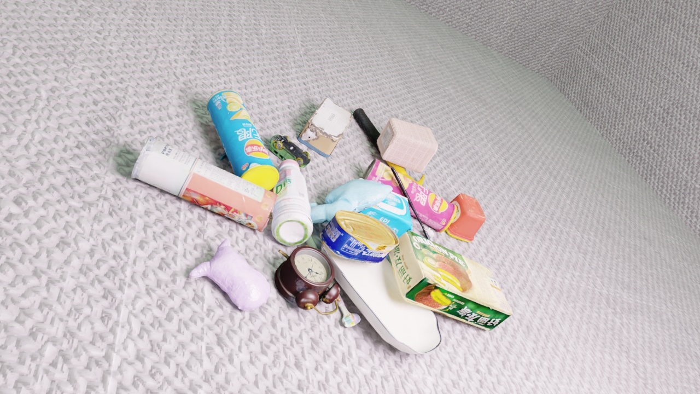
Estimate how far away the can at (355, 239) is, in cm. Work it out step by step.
Opposite edges: (325, 227), (394, 248)
Real size parallel to the image plane ≈ 12.1 cm
Size in the image = √((394 - 325)² + (248 - 227)²) = 72 px
Focal length ≈ 500 px
Depth = focal length × real size / size in the image = 500 × 12.1 / 72 = 84.0 cm
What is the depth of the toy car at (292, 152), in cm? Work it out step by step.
Opposite edges: (271, 137), (306, 165)
Real size parallel to the image plane ≈ 9.1 cm
Size in the image = √((306 - 271)² + (165 - 137)²) = 45 px
Depth = focal length × real size / size in the image = 500 × 9.1 / 45 = 101.1 cm
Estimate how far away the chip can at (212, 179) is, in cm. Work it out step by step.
Opposite edges: (138, 155), (271, 211)
Real size parallel to the image plane ≈ 22.8 cm
Size in the image = √((271 - 138)² + (211 - 155)²) = 144 px
Depth = focal length × real size / size in the image = 500 × 22.8 / 144 = 79.2 cm
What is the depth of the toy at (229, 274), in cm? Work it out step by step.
Opposite edges: (215, 252), (265, 303)
Real size parallel to the image plane ≈ 9.9 cm
Size in the image = √((265 - 215)² + (303 - 252)²) = 71 px
Depth = focal length × real size / size in the image = 500 × 9.9 / 71 = 69.7 cm
